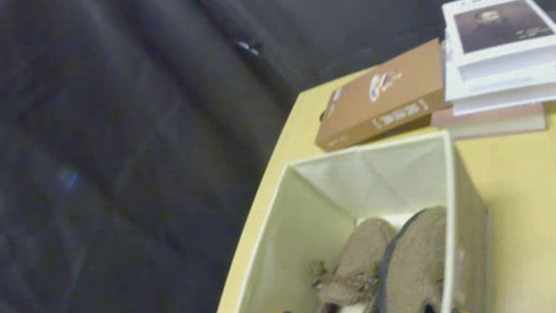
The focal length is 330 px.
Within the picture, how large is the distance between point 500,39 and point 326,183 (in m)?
0.352

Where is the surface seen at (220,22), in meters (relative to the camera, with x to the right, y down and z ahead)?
(-0.195, -0.447, 0.893)

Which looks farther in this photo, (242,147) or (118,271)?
(242,147)

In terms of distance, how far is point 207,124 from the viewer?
2.791 ft

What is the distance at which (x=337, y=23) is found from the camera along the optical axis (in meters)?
0.832

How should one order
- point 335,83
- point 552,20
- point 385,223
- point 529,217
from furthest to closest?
point 335,83, point 552,20, point 385,223, point 529,217

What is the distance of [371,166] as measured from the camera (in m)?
0.335

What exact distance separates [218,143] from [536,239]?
0.750 metres

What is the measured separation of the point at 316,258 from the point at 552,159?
1.118ft

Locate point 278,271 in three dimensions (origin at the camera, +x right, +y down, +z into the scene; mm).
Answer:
(-5, 139, 336)

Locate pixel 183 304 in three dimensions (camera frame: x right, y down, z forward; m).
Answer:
(-0.238, 0.363, 0.658)

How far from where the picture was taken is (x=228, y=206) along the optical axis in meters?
0.832

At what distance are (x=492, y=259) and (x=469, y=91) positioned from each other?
0.862 ft

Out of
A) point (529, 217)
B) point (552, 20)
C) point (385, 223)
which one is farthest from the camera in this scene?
point (552, 20)

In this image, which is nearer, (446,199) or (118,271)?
(446,199)

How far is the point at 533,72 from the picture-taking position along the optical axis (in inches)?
13.09

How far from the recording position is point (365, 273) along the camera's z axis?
32.7cm

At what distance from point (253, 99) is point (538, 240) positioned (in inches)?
32.63

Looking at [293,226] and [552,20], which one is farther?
[552,20]

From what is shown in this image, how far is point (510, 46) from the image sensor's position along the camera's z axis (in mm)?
349

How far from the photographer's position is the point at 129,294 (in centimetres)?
58.5

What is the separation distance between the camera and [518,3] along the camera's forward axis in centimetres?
41.4

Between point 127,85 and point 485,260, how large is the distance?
794mm
